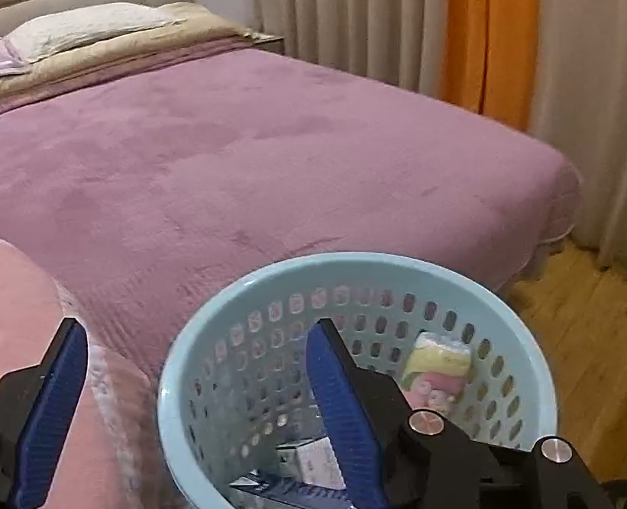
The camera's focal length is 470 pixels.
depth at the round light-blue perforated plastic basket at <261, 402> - 40.9 centimeters.
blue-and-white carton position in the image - <305, 493>
